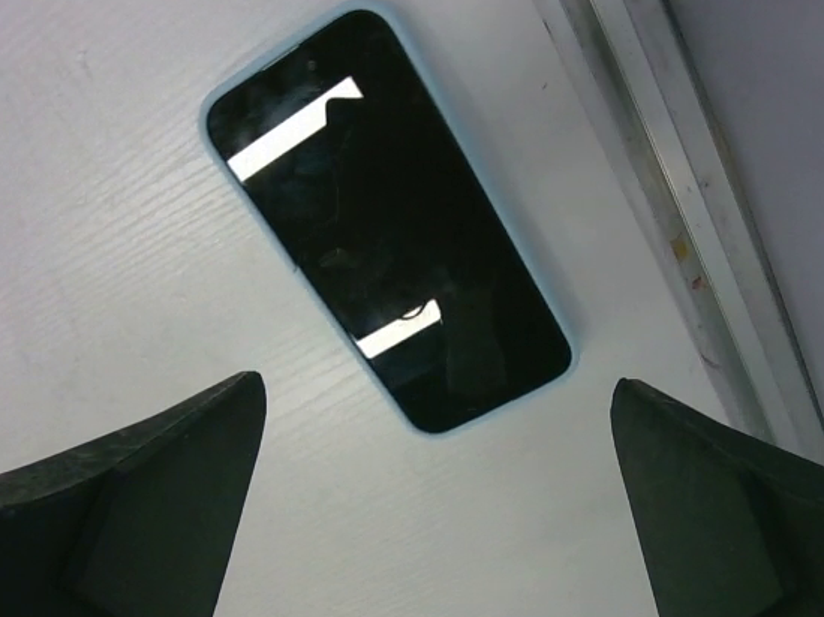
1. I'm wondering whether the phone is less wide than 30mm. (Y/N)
N
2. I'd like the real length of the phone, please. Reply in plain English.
Approximately 146mm.
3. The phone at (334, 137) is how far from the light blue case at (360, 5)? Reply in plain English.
Looks like 40mm.
